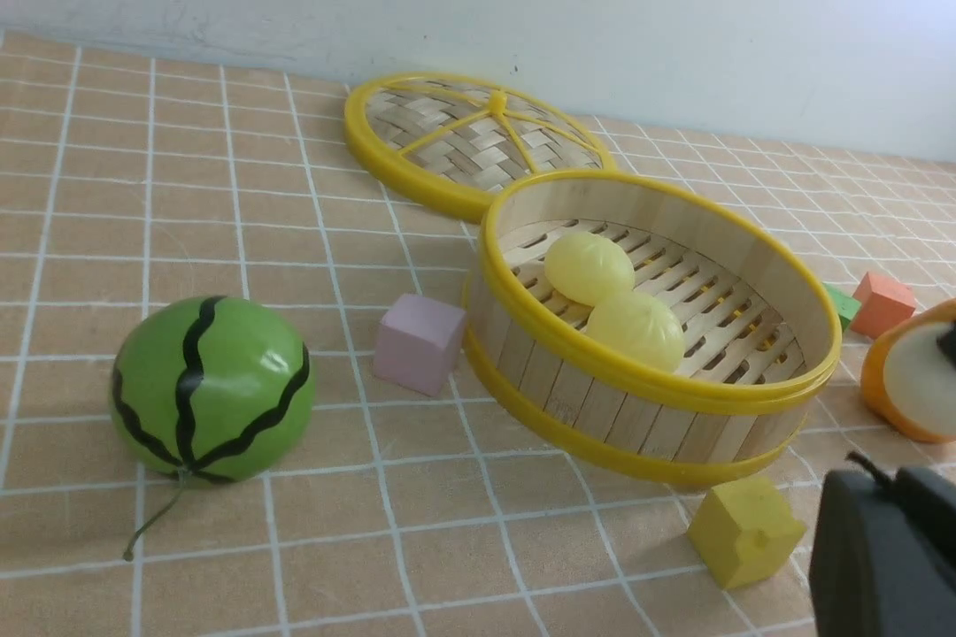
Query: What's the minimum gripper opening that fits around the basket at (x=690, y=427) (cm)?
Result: Close to 19.2cm.
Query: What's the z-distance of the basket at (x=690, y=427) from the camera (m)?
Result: Looks like 0.393m.
